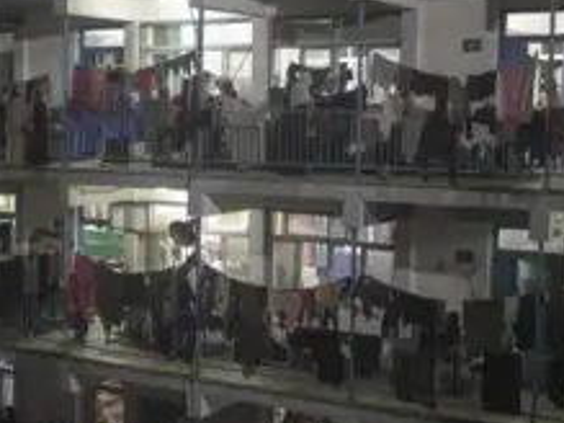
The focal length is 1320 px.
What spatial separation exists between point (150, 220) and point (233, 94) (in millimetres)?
2895

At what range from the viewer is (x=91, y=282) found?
16.2 meters

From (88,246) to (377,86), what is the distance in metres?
5.14

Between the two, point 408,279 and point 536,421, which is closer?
point 536,421

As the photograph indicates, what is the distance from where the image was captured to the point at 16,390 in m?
18.7

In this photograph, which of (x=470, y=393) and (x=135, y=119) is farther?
(x=135, y=119)

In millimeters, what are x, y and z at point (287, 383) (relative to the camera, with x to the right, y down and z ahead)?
(56, 1910, 14695)

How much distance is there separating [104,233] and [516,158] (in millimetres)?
6448

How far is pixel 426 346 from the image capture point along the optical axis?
13717 millimetres

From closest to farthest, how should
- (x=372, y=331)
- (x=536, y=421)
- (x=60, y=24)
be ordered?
(x=536, y=421) → (x=372, y=331) → (x=60, y=24)

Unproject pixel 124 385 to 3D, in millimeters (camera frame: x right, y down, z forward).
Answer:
(-2116, 2343, 17604)

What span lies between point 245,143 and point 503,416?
4.47m

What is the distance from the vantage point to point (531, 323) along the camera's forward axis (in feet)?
43.5

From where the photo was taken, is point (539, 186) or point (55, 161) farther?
point (55, 161)

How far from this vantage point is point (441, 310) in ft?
45.7

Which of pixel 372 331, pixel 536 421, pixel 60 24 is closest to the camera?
pixel 536 421

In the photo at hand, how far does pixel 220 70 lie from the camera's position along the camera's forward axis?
695 inches

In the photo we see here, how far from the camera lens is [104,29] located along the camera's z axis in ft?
61.0

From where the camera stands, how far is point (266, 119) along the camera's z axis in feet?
50.3

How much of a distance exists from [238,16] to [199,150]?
2.26m

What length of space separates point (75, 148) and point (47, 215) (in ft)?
6.98

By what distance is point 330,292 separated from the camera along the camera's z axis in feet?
47.3

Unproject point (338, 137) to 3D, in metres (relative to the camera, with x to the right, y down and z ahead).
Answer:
(0.62, -0.82, 14.99)
